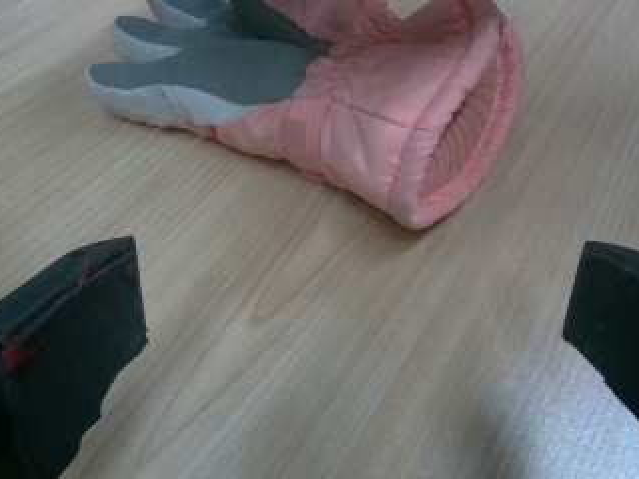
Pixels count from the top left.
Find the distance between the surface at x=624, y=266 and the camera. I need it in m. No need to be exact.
Depth: 0.08 m.
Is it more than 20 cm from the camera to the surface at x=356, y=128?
No
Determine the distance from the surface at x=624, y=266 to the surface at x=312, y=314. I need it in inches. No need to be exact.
It's about 3 in.
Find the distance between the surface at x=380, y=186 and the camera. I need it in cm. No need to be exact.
The camera is 14 cm from the surface at x=380, y=186.
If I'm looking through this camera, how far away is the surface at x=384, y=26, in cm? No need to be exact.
The camera is 17 cm from the surface at x=384, y=26.
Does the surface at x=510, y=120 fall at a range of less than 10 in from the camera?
Yes
